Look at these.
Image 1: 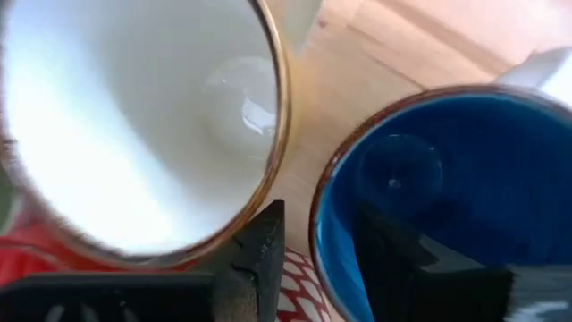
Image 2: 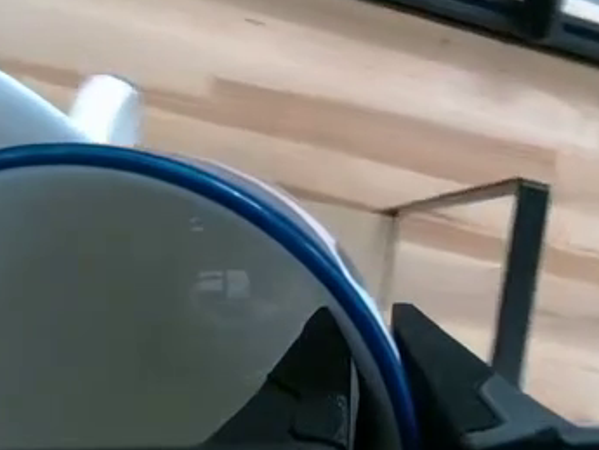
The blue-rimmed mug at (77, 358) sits 12 centimetres from the camera.
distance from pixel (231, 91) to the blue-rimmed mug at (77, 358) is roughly 25 centimetres
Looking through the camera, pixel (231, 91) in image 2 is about 34 centimetres away.
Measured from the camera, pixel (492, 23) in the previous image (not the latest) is 20 centimetres away.
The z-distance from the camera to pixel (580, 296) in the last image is 36 centimetres.
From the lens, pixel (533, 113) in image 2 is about 37 centimetres away.
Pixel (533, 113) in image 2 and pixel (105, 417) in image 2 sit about 34 centimetres from each other.
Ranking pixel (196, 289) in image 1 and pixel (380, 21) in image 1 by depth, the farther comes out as pixel (380, 21) in image 1.
